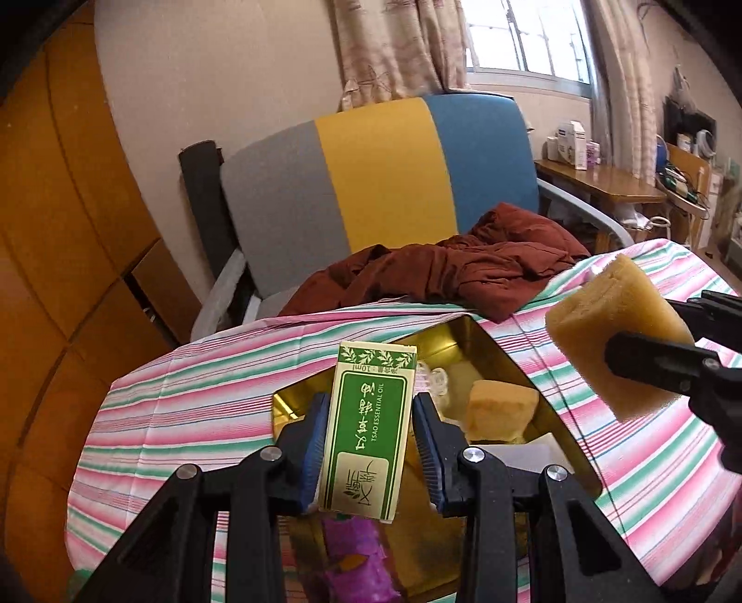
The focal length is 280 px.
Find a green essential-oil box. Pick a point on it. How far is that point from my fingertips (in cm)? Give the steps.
Where the fingertips would meet: pixel (369, 397), depth ≈ 13.1 cm
Green essential-oil box: pixel (374, 375), depth ≈ 10.7 cm
Ahead = object depth − fingertip depth = 10.7 − 13.1 = -2.4 cm
Right of the fingertips ≈ 0.2 cm
Down from the fingertips ≈ -1.5 cm
Distance = √(ahead² + right² + down²) = √((-2.4)² + 0.2² + (-1.5)²) = 2.8 cm
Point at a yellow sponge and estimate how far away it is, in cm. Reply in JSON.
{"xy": [593, 308], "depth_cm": 8.2}
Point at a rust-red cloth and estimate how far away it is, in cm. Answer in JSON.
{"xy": [493, 269], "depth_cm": 42.2}
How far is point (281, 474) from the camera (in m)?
0.072
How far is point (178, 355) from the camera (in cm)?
54.1
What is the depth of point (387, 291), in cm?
49.0
